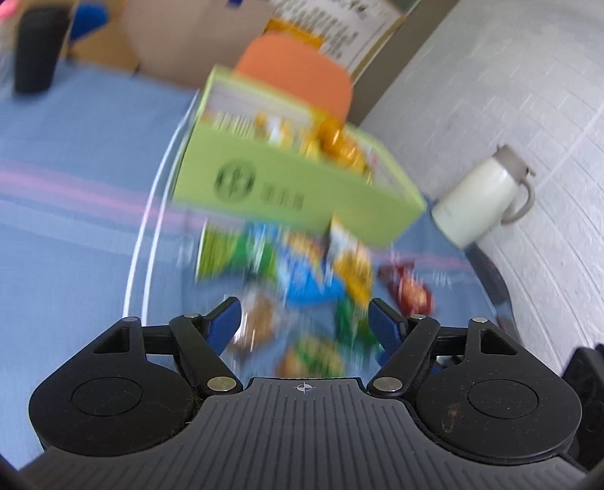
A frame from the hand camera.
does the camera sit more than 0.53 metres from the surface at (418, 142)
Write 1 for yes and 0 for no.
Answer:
1
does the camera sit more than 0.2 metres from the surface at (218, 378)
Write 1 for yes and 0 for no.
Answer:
0
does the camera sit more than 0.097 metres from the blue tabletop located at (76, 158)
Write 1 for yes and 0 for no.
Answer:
1
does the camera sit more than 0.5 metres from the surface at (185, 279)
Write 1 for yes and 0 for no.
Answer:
0
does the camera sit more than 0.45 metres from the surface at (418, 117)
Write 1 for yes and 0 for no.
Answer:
1
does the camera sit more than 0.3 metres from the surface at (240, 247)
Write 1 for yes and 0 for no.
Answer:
0
